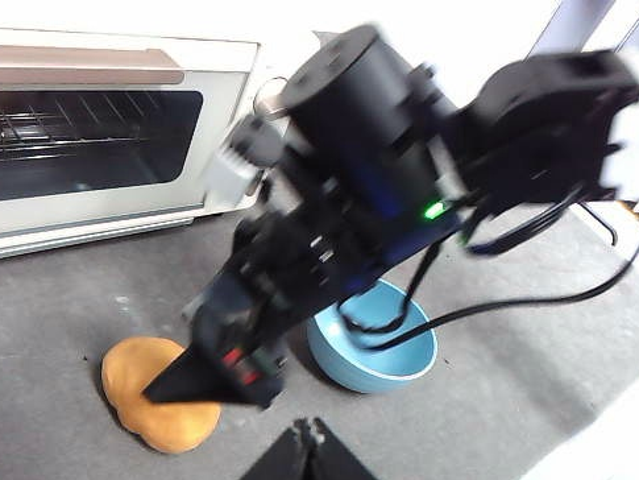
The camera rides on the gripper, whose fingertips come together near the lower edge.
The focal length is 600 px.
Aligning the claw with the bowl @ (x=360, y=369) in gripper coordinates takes 0.04 m to the right and 0.14 m down.
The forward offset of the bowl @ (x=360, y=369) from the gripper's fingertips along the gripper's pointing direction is 0.33 m.
